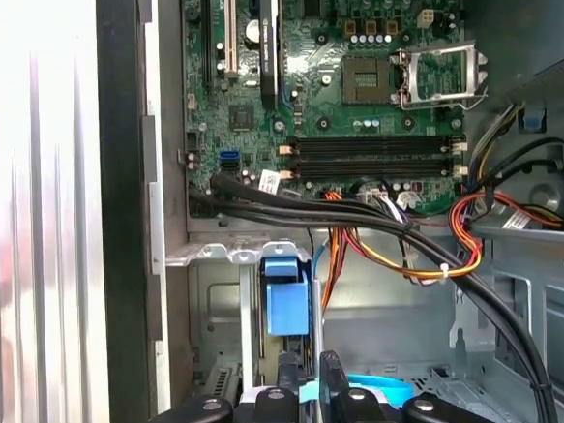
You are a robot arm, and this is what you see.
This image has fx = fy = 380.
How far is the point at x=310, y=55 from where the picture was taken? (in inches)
13.2 inches
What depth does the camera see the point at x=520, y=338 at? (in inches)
9.0 inches
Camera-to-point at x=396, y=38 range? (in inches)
13.2 inches
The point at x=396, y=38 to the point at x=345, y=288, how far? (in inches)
9.0 inches
